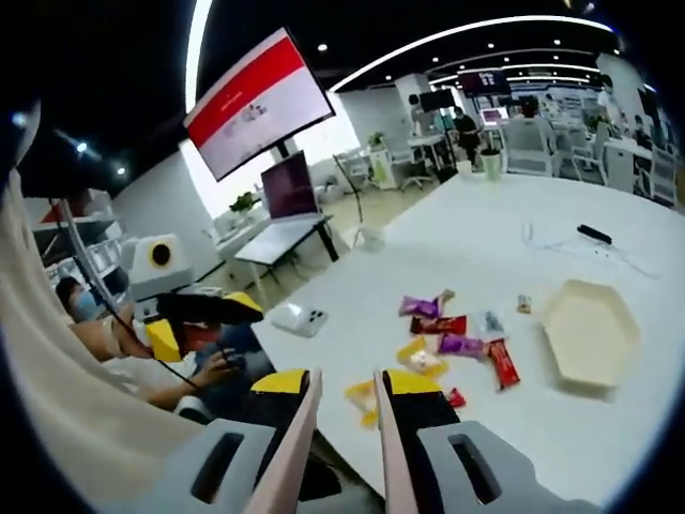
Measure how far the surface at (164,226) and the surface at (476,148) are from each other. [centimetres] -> Close to 597.9 centimetres.
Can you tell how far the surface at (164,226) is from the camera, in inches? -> 125.5 inches, roughly.
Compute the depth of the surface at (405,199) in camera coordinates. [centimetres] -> The surface at (405,199) sits about 325.1 centimetres away.
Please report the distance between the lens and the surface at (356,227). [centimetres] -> 302.5 centimetres.
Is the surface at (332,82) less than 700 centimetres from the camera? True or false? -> true
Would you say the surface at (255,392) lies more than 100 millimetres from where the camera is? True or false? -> false
